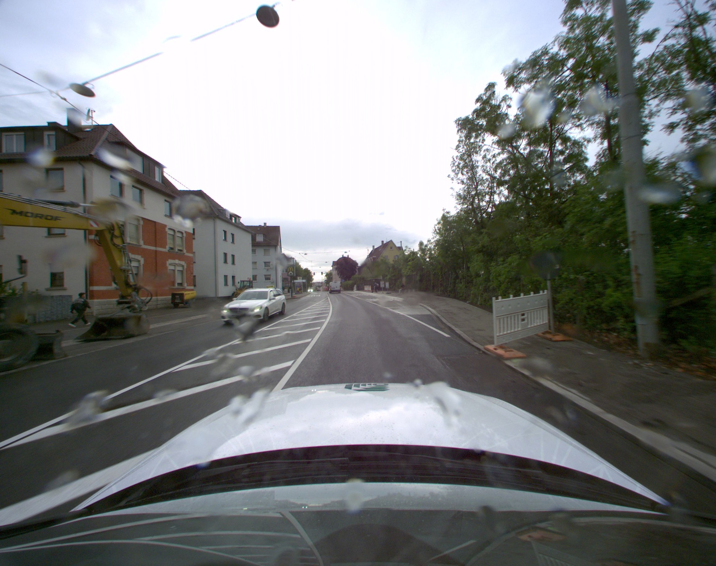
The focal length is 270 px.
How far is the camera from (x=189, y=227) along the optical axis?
26415 mm

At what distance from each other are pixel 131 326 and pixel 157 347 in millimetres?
4201

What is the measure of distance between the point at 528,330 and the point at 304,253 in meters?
38.5

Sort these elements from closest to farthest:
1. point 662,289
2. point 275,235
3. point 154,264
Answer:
point 662,289 → point 154,264 → point 275,235

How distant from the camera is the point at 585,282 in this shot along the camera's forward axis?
21.4ft

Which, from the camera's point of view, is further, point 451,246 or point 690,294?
point 451,246

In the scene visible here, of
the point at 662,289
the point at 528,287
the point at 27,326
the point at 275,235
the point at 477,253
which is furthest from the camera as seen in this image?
the point at 275,235

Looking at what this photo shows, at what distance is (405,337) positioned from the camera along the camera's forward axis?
7.24 meters

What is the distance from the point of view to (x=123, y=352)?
6.72m

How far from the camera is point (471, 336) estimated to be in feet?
22.5

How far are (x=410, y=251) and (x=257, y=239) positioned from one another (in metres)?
32.2

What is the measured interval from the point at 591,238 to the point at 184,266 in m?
29.4

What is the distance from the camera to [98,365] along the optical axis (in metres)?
5.58

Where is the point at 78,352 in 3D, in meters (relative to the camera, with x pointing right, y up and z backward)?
(-7.44, -1.83, -7.00)

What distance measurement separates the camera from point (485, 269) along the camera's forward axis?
44.4ft

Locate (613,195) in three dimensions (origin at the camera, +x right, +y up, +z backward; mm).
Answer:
(6313, 2136, -6744)

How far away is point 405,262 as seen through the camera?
3883cm

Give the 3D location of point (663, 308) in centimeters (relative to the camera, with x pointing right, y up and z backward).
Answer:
(510, -45, -454)

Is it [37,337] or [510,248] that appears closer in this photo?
[37,337]

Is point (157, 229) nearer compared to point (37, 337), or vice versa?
point (37, 337)

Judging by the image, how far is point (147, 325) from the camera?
984 centimetres

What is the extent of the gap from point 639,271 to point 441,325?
519 cm

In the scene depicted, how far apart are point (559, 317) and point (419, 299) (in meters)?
15.4
